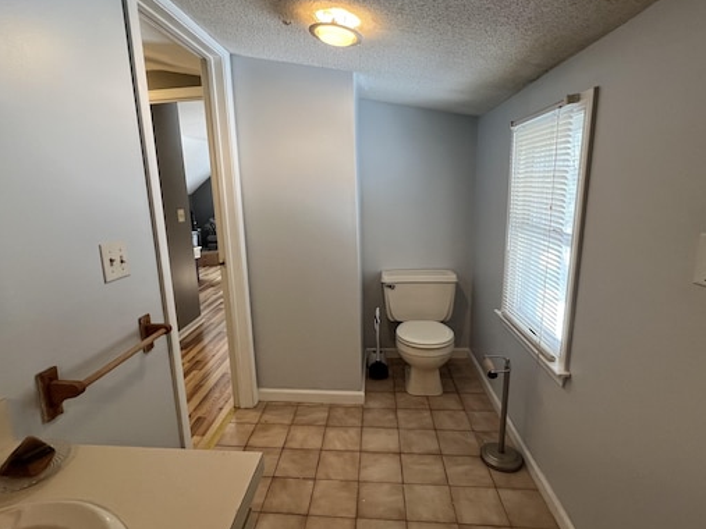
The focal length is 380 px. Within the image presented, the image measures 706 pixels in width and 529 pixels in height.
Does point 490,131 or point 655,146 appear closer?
point 655,146

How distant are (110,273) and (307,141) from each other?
137 centimetres

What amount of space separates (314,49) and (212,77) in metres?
0.60

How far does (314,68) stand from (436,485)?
2220 millimetres

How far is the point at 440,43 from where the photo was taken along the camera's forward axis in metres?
1.50

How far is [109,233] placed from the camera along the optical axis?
3.57ft

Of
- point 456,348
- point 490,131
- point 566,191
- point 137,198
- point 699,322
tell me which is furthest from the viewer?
point 456,348

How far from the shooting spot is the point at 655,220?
109 centimetres

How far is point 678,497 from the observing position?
3.32ft

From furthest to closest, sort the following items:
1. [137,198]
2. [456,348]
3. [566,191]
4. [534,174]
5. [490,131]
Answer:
[456,348], [490,131], [534,174], [566,191], [137,198]

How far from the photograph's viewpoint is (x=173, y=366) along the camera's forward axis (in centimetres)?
144

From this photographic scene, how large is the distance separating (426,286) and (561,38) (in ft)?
5.46

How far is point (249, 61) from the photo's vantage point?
2092mm

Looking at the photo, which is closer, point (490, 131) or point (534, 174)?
point (534, 174)

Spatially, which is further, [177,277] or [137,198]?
[177,277]

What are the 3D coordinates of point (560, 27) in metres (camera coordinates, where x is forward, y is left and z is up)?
(1.28, -0.66, 0.76)

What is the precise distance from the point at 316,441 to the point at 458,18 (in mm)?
2070

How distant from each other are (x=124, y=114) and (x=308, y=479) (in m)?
1.75

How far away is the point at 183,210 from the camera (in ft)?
11.9

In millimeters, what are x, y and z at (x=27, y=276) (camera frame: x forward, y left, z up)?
(826, 741, -27)

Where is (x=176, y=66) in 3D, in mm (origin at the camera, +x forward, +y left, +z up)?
(2313, 1095, 1221)

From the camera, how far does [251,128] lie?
2147mm

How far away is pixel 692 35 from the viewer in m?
0.96
